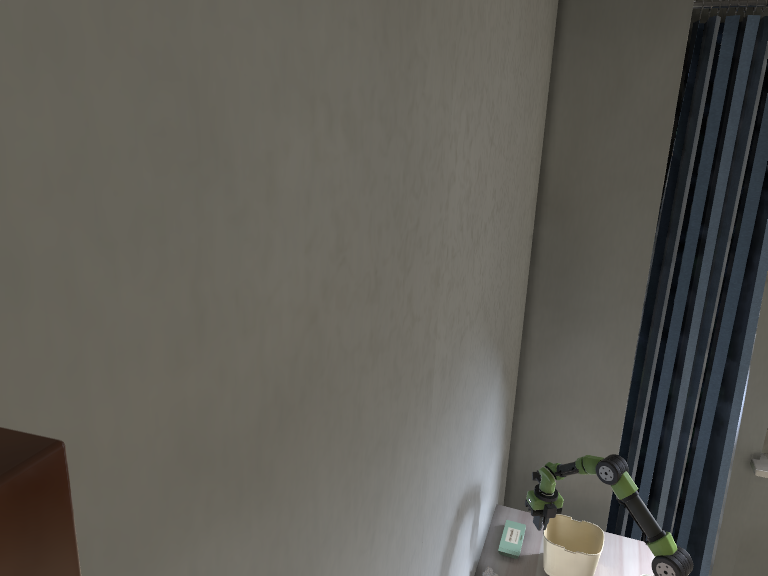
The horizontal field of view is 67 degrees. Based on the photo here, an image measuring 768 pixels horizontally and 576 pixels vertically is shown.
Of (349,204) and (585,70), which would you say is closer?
(349,204)

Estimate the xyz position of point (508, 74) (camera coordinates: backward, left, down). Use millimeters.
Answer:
(-1229, -264, -453)

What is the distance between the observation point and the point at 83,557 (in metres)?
0.292

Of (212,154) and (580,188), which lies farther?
(580,188)

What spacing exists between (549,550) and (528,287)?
900 millimetres

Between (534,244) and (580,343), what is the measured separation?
0.407 m

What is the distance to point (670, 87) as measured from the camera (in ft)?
6.074

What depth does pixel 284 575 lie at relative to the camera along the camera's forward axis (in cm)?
51.6

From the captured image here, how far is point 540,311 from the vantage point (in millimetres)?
2173

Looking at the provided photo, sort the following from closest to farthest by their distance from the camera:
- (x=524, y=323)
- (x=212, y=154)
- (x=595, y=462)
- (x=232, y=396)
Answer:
(x=212, y=154), (x=232, y=396), (x=595, y=462), (x=524, y=323)

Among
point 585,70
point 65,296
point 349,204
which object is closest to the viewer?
point 65,296

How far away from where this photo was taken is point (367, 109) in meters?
0.553

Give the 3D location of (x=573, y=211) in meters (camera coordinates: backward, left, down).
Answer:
(-2.046, -0.670, -0.271)

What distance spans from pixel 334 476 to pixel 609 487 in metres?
1.972

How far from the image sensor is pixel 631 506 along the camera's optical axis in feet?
4.889

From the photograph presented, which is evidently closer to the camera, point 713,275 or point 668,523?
point 713,275

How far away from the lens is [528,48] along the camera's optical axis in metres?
1.440

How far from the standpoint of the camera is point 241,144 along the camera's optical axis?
37.1 cm

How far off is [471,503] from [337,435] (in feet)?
3.546

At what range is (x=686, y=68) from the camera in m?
1.999

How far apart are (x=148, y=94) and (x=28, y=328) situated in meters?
0.128

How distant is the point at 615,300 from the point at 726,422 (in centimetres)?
64.1

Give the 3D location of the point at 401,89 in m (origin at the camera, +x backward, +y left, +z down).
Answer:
(-0.633, -0.019, -0.217)
